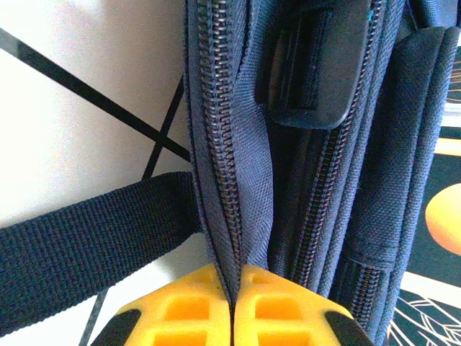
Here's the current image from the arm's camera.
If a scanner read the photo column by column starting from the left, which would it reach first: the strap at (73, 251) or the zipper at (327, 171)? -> the strap
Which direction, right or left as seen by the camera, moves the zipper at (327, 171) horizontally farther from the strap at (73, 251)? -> right
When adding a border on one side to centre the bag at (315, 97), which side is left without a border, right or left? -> left
